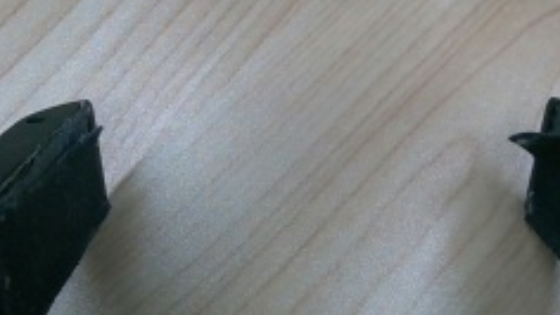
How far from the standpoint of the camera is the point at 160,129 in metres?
0.107

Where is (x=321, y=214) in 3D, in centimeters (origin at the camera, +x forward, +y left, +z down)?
(10.1, -0.8, 1.1)

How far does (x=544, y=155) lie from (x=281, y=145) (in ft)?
0.161

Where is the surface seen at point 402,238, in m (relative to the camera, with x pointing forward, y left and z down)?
(0.099, -0.023, 0.015)

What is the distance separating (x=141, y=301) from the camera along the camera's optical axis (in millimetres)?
94

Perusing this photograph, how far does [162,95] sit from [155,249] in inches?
1.31

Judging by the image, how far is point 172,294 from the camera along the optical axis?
95mm

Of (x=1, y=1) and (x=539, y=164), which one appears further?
(x=1, y=1)

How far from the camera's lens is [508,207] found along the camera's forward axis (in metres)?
0.101

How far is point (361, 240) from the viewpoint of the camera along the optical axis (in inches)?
3.89

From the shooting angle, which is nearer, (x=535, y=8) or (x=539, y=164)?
(x=539, y=164)

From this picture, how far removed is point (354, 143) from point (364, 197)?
0.012m

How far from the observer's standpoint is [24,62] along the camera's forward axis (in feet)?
0.371

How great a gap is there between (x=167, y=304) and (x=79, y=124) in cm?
3.6

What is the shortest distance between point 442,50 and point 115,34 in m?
0.074

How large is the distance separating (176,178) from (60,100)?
3.2 centimetres

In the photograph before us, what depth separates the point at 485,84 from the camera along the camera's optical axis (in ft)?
0.366

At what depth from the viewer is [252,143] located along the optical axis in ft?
0.349

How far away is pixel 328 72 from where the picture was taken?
0.370ft

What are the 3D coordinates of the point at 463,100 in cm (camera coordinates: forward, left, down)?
(11.0, -4.0, -1.2)

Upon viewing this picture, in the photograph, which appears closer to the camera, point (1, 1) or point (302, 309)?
point (302, 309)
